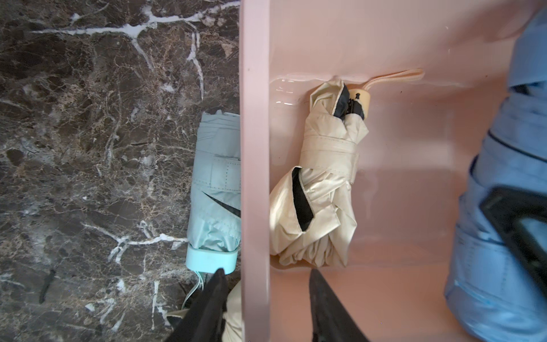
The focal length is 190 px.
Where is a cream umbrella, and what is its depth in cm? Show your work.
Position in the image: (312, 217)
Edges: (294, 263), (368, 81)
Size in the image = √((368 − 294)² + (263 − 81)²) = 196 px
Physical size ≈ 17.7 cm
Depth = focal length × physical size ÷ size in the image = 190 × 17.7 ÷ 196 = 17.2 cm
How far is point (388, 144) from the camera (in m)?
0.235
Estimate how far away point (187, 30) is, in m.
0.217
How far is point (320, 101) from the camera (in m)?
0.184
